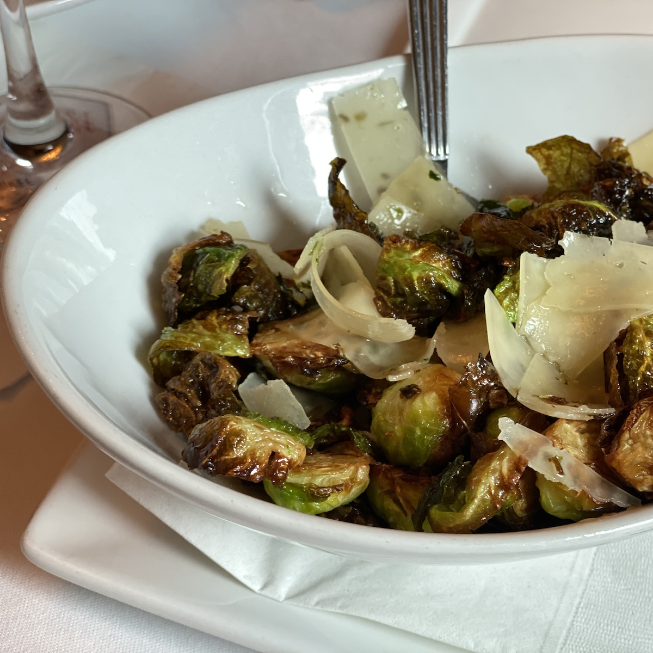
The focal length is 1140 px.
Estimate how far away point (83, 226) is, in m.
0.299
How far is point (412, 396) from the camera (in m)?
0.277
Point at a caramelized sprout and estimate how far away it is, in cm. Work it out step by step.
Position in the image: (242, 449)
Opposite edges: (187, 443), (305, 456)
Size in pixels = √((305 - 187)² + (456 - 443)²) = 119 px
True size ≈ 2.7 cm
Distance = focal length · true size / size in pixels = 1140 · 2.7 / 119 = 25.9 cm
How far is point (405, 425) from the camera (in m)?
0.277
